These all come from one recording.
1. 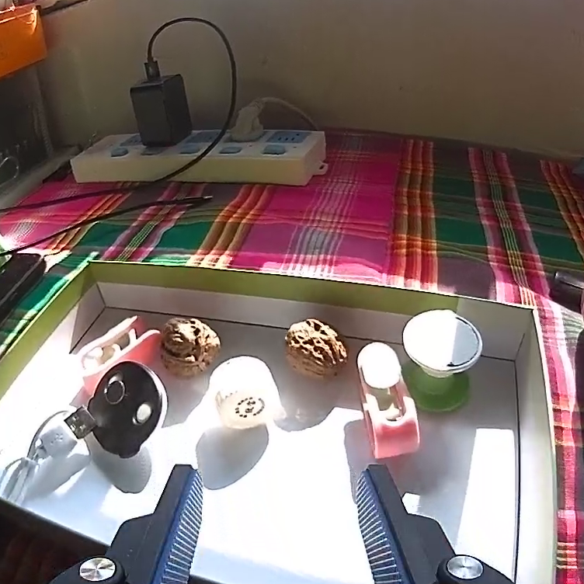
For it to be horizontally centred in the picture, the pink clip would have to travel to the left.
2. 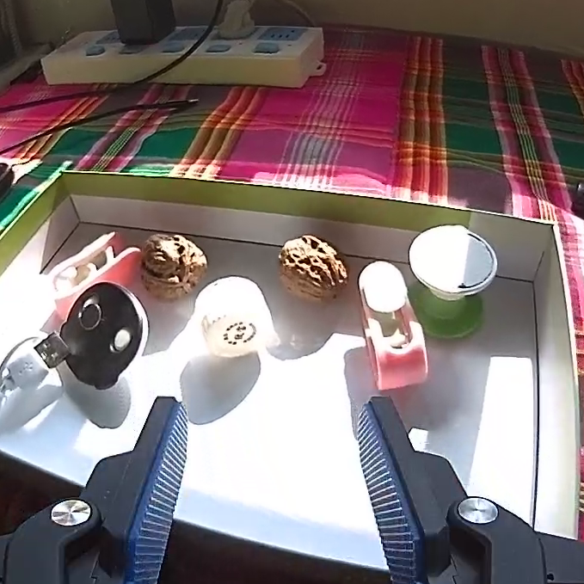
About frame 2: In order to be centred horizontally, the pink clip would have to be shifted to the left.
